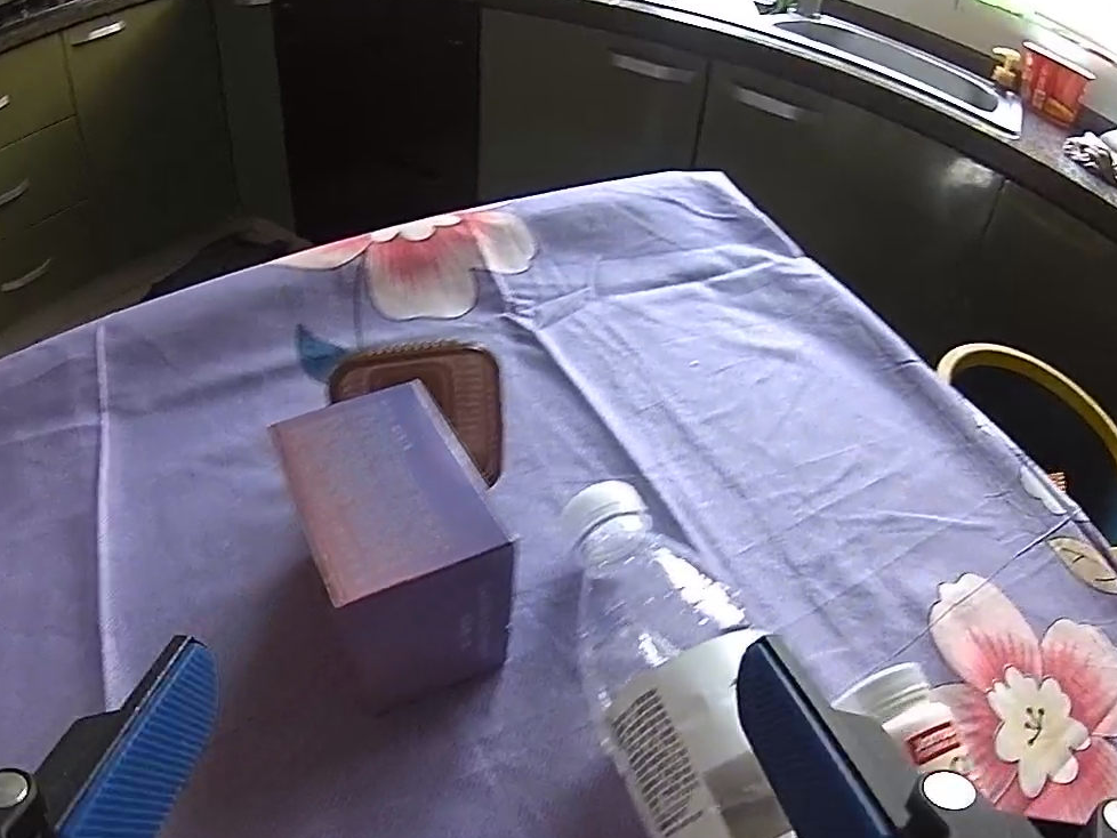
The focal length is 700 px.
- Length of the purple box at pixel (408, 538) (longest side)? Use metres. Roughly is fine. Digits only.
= 0.10
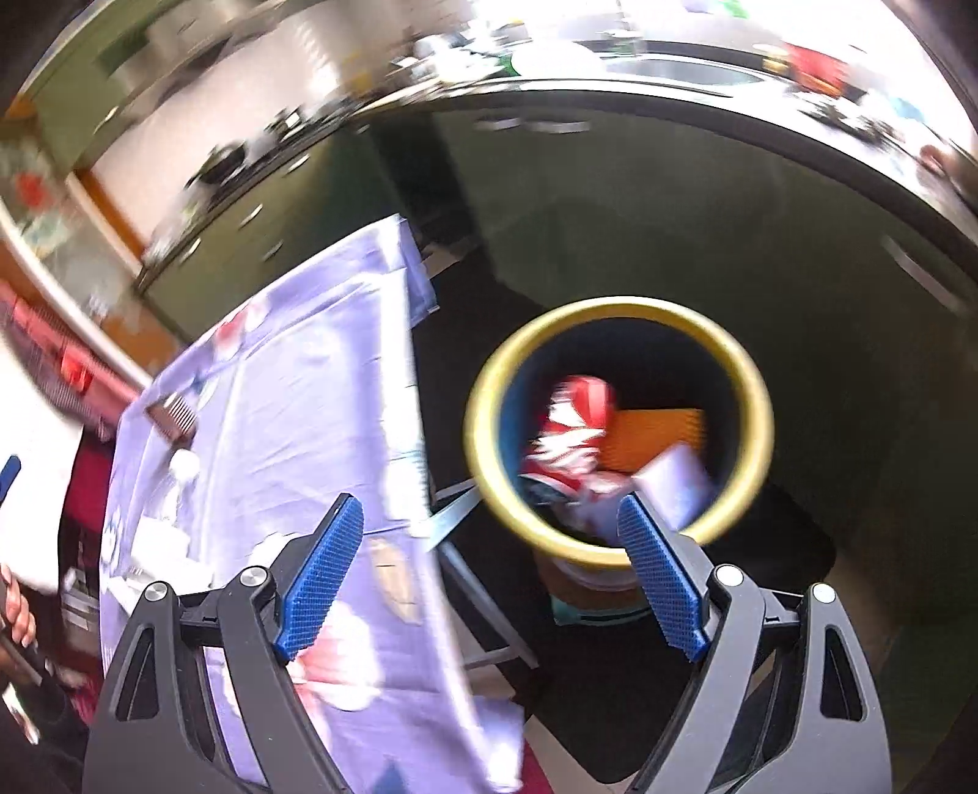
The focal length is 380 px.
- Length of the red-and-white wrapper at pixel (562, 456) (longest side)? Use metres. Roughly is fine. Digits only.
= 0.13
